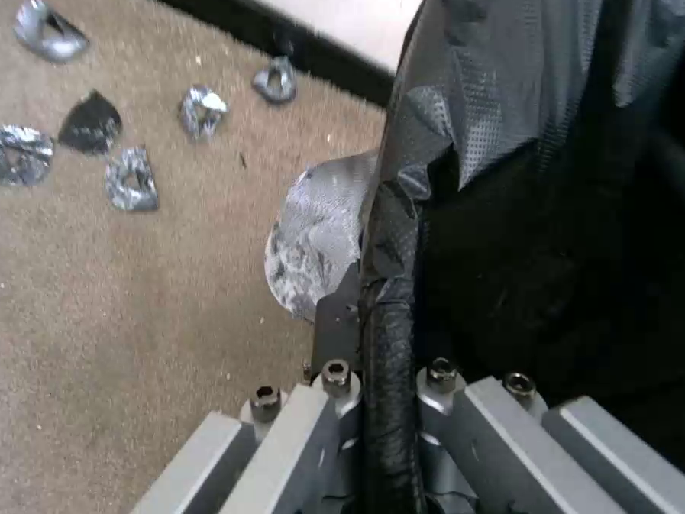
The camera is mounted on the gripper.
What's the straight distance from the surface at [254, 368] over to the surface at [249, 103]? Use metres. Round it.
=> 0.26 m
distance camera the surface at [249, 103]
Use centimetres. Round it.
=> 49 cm
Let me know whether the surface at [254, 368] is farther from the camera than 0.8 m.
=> nope
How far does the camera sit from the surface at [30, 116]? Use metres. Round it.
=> 0.38 m
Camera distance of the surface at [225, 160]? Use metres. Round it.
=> 0.46 m
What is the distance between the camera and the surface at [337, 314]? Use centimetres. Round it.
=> 13 cm
